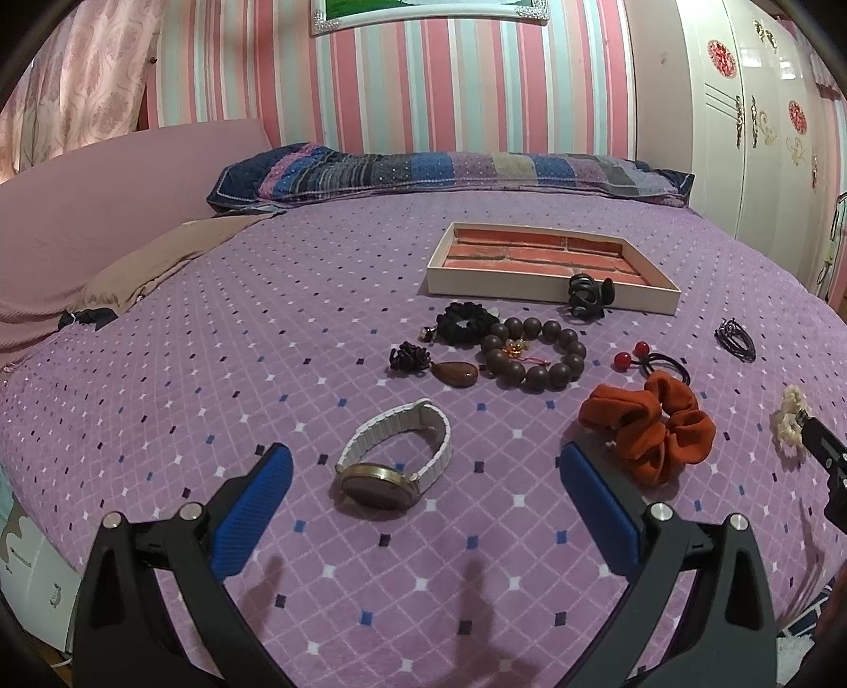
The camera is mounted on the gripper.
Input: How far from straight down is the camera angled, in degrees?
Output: 56
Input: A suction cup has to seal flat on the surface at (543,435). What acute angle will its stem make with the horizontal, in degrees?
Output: 90
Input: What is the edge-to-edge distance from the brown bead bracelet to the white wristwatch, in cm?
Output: 6.4
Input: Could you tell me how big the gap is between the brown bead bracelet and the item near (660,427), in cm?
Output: 4.9
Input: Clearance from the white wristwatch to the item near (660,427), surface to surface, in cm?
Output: 8.4
